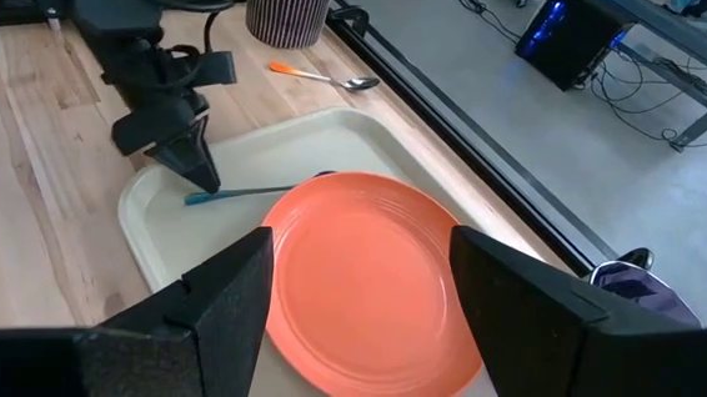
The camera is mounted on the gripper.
Approach-axis distance from fingertips to the plate at (366, 327), please.
Answer: ~9.1 in.
How far sideways must you move the gripper to be aligned with the plate at (366, 327)?
Answer: 1.1 in right.
